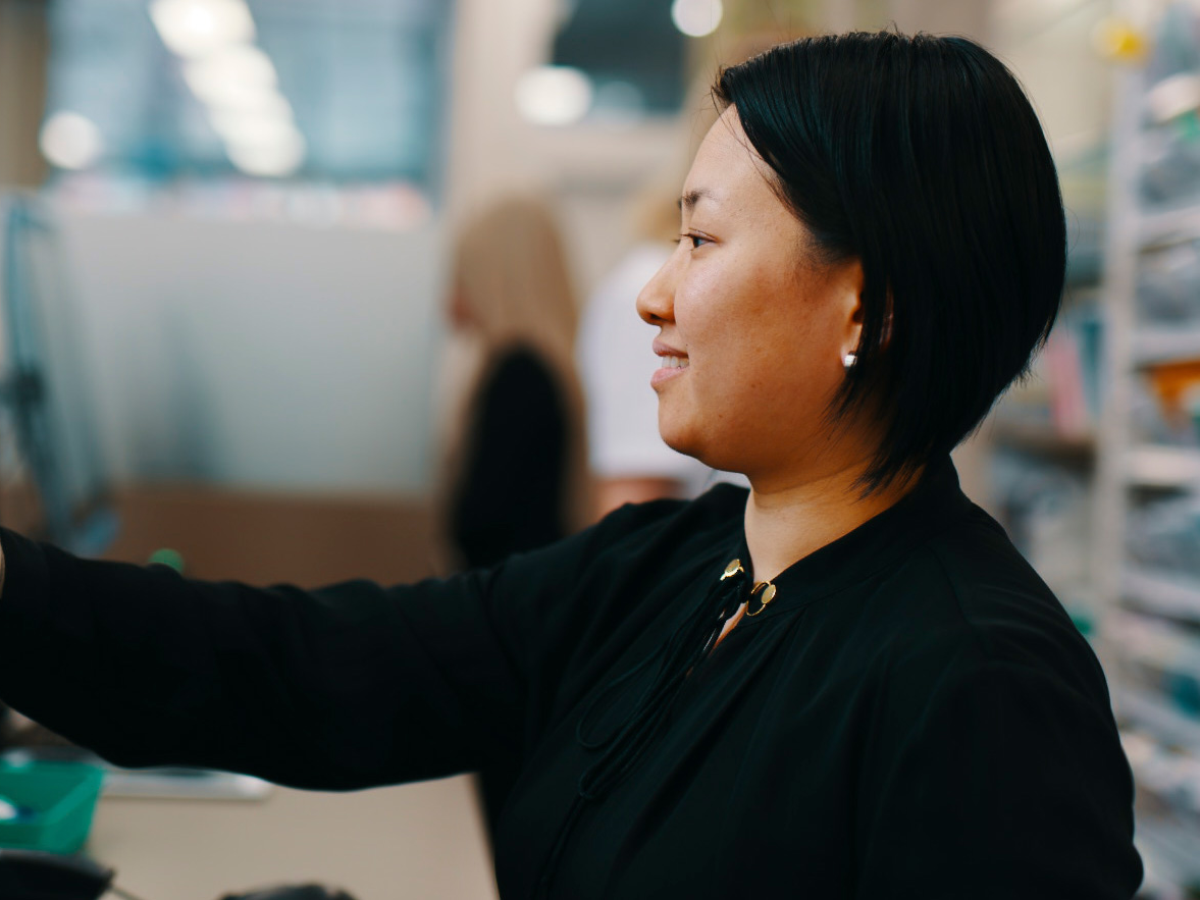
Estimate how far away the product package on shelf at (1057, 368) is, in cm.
290.4
